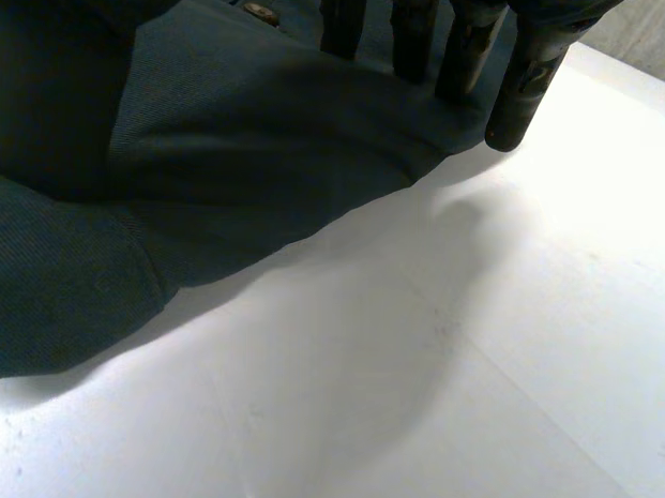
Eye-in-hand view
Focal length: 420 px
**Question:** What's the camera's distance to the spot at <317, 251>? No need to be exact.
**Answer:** 0.30 meters

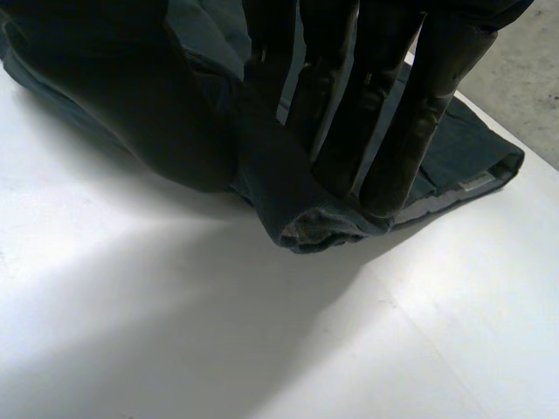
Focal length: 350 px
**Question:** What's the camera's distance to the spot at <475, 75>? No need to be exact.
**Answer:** 0.61 meters

